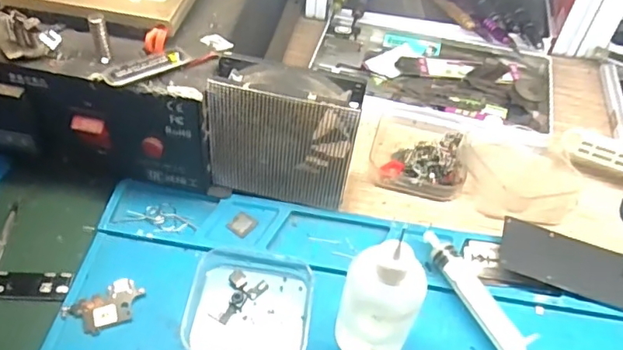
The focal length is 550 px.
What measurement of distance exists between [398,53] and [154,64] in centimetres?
21.9

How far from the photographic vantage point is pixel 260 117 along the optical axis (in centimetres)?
29.1

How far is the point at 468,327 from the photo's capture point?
298 mm

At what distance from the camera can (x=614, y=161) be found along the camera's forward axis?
1.165 ft

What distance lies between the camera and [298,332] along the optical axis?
28.7 centimetres

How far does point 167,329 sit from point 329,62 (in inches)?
9.50

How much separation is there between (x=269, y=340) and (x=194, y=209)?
0.095 meters

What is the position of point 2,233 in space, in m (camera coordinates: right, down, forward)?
(-0.181, 0.035, 0.315)

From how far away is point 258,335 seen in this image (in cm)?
28.5

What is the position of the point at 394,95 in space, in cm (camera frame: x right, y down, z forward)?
(6.1, -5.9, 41.8)

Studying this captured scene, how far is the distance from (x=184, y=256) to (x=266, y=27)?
0.190 meters

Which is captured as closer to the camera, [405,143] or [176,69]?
[176,69]

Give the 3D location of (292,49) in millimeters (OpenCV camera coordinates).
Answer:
(-16, -102, 451)

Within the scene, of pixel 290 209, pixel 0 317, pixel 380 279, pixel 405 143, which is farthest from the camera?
pixel 405 143

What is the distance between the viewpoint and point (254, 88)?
0.278 metres

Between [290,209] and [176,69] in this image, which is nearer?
[176,69]

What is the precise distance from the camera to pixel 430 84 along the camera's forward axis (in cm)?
42.3

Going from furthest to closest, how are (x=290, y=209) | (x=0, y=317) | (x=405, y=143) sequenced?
(x=405, y=143) → (x=290, y=209) → (x=0, y=317)

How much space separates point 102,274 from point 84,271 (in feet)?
0.035

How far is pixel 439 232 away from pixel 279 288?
10.0cm

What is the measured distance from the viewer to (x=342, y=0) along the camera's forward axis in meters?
0.456

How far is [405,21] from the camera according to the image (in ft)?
1.514

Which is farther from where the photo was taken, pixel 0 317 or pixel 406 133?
pixel 406 133
